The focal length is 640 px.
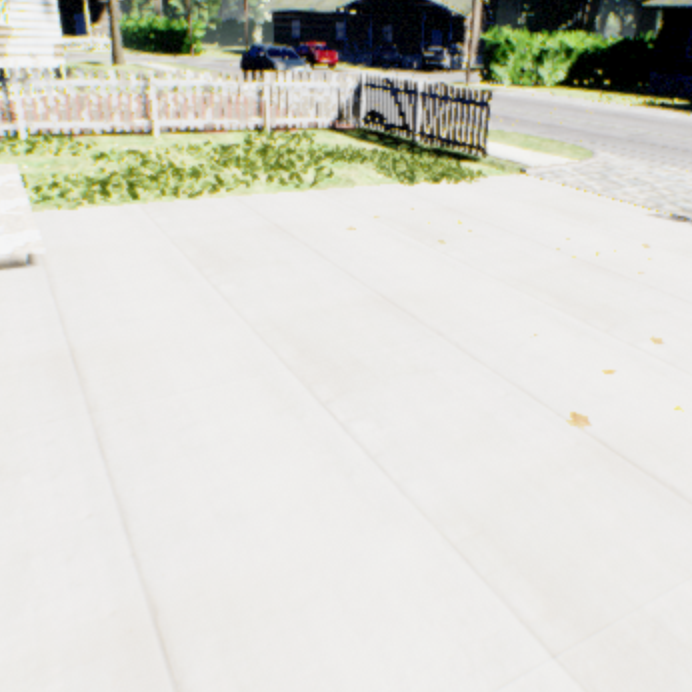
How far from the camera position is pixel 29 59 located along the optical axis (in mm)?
19263

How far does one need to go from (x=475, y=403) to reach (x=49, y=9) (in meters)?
21.3

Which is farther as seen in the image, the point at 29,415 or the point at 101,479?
the point at 29,415

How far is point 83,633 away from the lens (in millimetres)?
2513

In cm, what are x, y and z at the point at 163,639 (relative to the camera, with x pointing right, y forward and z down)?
(-67, 249, 108)

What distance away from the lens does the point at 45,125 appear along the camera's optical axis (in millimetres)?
12758

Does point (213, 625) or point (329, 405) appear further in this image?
point (329, 405)

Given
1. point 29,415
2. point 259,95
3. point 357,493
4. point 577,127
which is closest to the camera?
point 357,493

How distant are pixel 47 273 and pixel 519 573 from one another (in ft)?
16.4

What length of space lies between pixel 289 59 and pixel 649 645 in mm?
29351

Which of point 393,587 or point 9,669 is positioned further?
point 393,587

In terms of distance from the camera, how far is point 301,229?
7503 millimetres

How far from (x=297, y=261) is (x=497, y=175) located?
5905mm

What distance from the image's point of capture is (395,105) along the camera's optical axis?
1435 centimetres

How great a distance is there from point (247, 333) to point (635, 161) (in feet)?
35.9

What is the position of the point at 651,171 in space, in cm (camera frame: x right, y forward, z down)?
(575, 1154, -331)

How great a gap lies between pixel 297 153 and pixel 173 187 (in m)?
3.49

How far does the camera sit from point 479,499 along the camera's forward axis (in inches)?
126

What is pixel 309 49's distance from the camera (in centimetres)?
4249

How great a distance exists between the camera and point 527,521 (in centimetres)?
306

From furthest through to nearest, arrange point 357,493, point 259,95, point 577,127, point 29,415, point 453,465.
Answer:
point 577,127, point 259,95, point 29,415, point 453,465, point 357,493

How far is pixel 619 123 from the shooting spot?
19.4 meters

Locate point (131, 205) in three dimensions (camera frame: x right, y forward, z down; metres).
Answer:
(-2.73, 8.28, -1.83)
